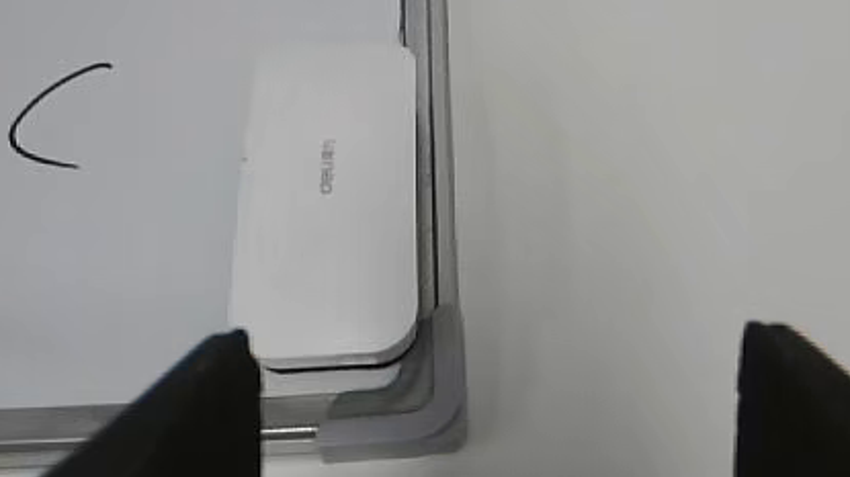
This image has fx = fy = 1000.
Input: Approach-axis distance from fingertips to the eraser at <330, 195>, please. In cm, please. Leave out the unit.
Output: 21
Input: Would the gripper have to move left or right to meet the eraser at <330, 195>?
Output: left
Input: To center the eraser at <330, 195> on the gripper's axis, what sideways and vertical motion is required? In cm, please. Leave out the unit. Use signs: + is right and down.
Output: -5, 7
